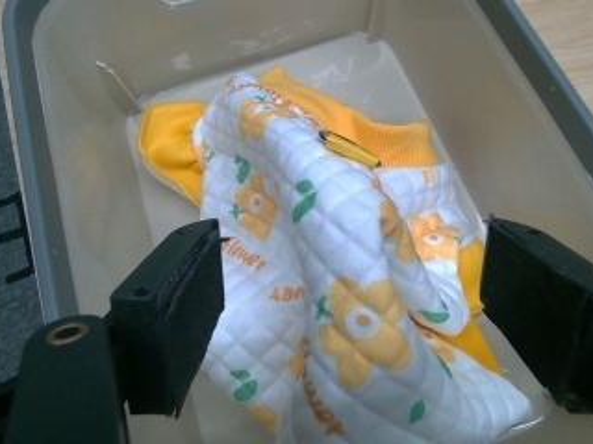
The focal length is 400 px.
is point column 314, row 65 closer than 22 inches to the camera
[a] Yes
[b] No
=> a
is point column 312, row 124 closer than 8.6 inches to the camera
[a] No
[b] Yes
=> b
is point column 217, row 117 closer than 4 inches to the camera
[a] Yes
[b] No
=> b
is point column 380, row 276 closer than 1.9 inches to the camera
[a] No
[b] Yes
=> a
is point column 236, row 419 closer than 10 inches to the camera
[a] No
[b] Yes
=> b
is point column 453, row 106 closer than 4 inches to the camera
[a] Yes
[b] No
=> b
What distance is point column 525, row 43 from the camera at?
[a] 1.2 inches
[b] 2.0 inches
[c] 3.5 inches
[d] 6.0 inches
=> d
